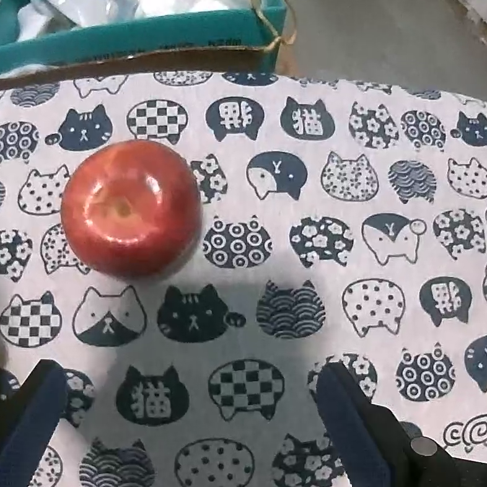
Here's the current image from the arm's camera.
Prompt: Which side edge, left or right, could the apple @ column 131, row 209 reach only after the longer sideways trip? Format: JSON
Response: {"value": "right"}

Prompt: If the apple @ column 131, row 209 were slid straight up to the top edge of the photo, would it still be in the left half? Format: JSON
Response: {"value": "yes"}

